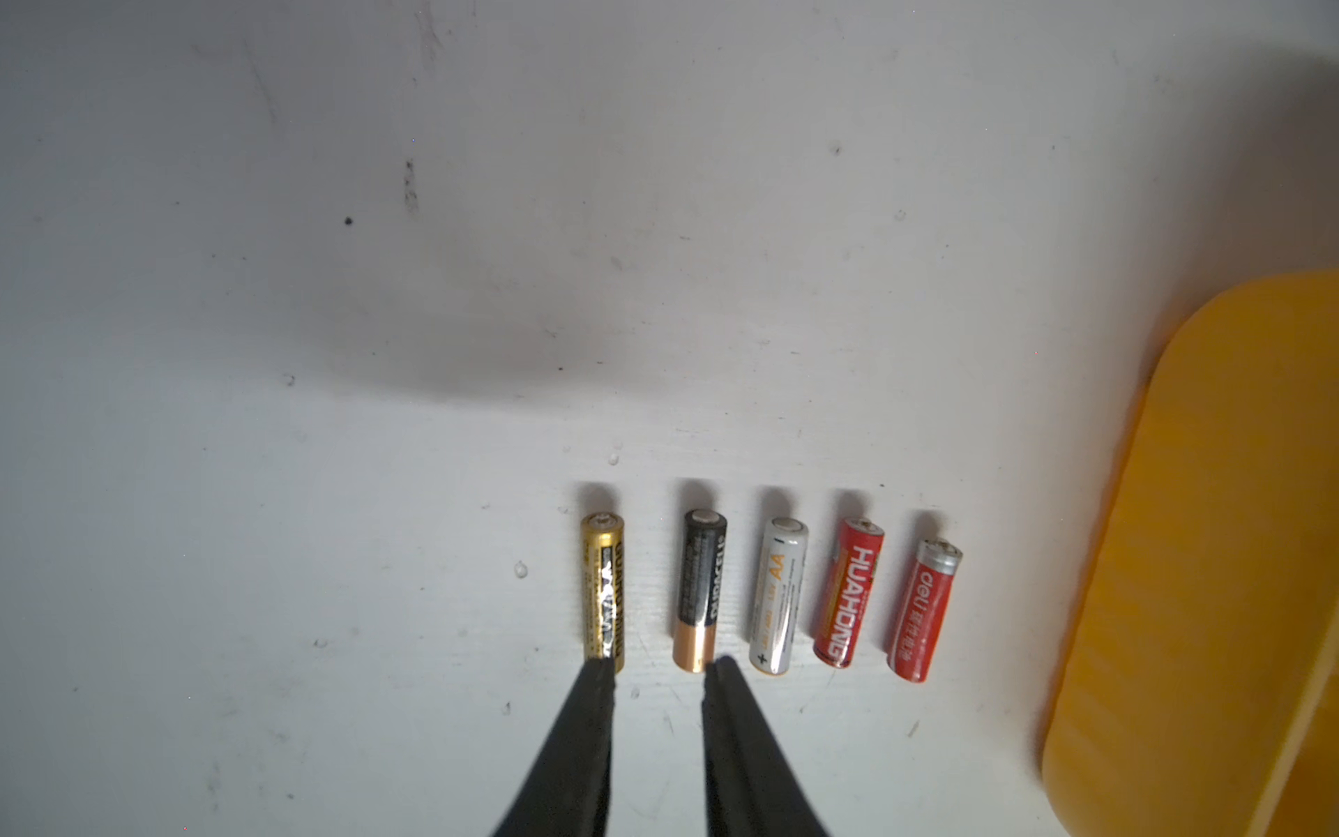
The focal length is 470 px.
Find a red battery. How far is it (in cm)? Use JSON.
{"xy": [858, 533], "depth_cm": 15.4}
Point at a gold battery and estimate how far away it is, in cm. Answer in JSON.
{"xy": [602, 527], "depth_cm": 14.1}
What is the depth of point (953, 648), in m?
0.183
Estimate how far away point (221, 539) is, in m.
0.134
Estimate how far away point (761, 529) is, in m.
0.160
